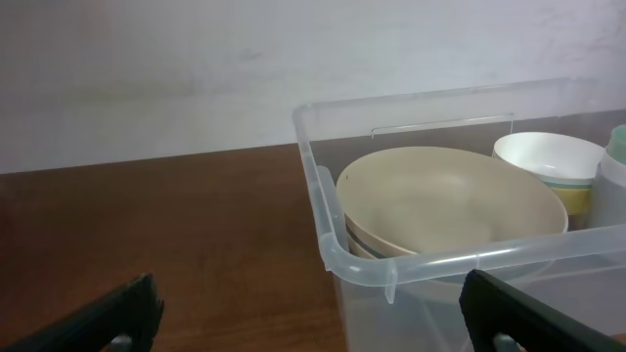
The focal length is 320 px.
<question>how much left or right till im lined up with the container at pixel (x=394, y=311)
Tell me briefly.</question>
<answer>Just about 2.8 inches right.</answer>
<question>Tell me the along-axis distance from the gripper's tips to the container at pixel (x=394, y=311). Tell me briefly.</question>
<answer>4.9 inches in the pointing direction.</answer>
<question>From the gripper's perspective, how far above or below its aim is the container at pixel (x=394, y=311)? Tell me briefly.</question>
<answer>6.1 inches down in the wrist view.</answer>
